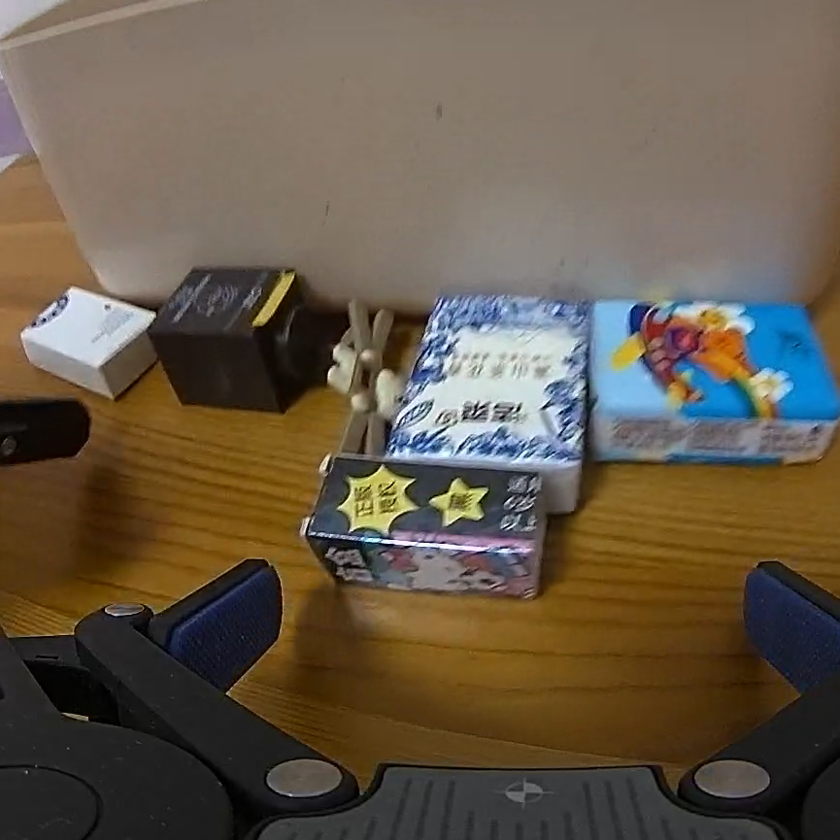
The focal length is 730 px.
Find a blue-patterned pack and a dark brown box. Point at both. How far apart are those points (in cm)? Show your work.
Blue-patterned pack: at (494, 389), depth ≈ 18.4 cm
Dark brown box: at (232, 352), depth ≈ 19.7 cm
Difference across the image ≈ 7.7 cm
Depth difference = 19.7 − 18.4 = 1.3 cm
Straight-line distance = √(difference across the image² + depth difference²) = √(7.7² + 1.3²) = 7.8 cm
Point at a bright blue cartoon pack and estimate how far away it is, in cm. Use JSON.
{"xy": [713, 382], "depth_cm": 18.3}
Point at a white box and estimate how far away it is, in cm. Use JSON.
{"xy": [88, 341], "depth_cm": 22.2}
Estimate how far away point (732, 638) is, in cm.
15.5
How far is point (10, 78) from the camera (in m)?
0.171
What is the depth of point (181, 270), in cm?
22.4
